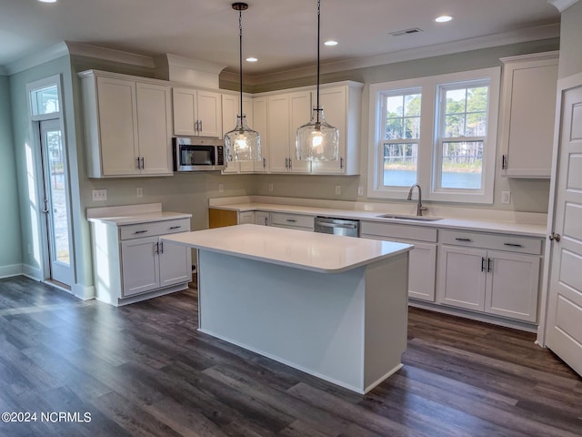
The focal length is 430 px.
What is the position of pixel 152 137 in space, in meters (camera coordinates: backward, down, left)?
(-4.76, -0.90, 1.53)

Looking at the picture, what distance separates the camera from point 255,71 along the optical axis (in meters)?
5.75

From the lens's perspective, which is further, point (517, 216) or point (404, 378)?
point (517, 216)

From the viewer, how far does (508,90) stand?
12.5ft

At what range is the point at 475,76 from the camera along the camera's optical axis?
13.9 feet

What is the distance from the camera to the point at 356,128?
16.6 ft

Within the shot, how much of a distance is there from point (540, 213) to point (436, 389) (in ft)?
7.00

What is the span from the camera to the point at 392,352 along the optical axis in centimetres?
297

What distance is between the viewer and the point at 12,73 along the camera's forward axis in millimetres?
5234

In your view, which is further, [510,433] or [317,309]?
[317,309]

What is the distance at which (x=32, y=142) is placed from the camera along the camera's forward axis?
5.08 meters

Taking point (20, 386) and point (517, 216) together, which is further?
point (517, 216)

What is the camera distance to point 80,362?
3.16m

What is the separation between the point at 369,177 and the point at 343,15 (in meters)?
2.03

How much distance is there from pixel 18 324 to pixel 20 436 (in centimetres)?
190

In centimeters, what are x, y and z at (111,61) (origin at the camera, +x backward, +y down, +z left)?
(-466, -169, 194)

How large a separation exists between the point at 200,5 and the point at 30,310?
330cm

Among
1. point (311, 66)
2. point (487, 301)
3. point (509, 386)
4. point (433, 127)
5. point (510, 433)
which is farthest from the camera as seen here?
point (311, 66)

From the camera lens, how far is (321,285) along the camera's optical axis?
2859mm

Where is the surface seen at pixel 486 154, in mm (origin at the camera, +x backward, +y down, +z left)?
(-4266, -633, -1925)

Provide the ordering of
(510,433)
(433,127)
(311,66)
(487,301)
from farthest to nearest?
1. (311,66)
2. (433,127)
3. (487,301)
4. (510,433)

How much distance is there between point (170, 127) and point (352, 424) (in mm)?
3747

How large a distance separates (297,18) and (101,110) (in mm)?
2171
